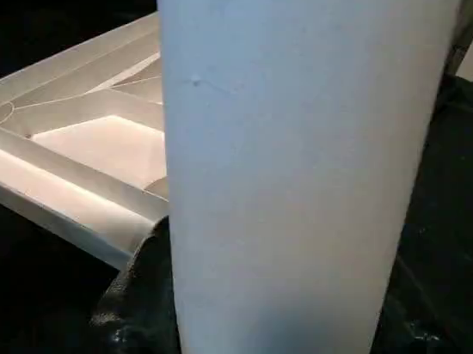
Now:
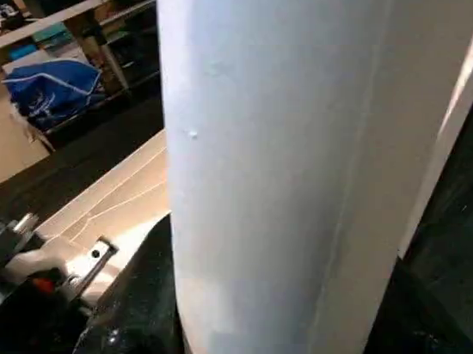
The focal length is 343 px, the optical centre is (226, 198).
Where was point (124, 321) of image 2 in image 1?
on the gripper
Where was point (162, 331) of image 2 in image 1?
on the gripper
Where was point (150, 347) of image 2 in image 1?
on the gripper
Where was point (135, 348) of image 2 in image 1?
on the gripper
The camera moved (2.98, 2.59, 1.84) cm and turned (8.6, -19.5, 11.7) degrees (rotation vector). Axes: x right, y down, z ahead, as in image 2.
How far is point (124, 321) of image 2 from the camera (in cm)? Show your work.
Match in image 1: it moves with the camera, so can't triangulate
Estimated depth ≈ 6.5 cm
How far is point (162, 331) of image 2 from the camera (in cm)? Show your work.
Match in image 1: it moves with the camera, so can't triangulate
Estimated depth ≈ 6.6 cm
